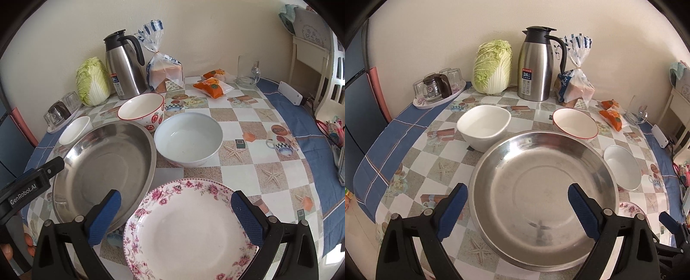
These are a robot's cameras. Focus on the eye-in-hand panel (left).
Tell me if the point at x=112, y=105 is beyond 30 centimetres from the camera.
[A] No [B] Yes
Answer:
B
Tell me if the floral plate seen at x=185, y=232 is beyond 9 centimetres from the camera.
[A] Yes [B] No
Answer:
A
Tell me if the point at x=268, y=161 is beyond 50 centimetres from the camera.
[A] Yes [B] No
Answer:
B
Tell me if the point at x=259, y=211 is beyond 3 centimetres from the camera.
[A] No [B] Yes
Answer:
B
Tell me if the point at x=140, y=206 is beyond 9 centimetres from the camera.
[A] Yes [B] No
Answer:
A
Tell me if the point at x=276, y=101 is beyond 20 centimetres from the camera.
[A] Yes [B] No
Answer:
A
